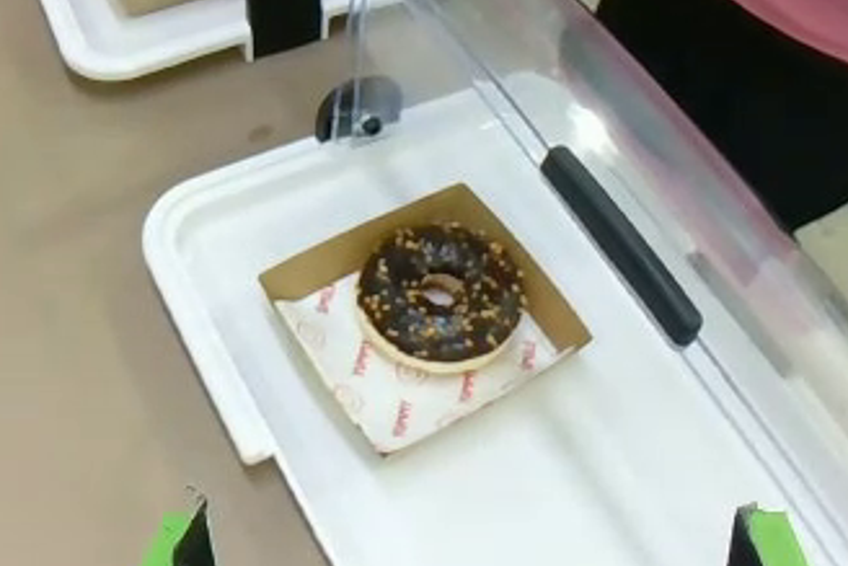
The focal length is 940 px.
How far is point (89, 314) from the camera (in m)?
0.517
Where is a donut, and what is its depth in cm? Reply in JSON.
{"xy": [438, 290], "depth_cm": 52.4}
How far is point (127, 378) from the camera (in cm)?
49.9
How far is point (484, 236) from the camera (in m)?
0.551
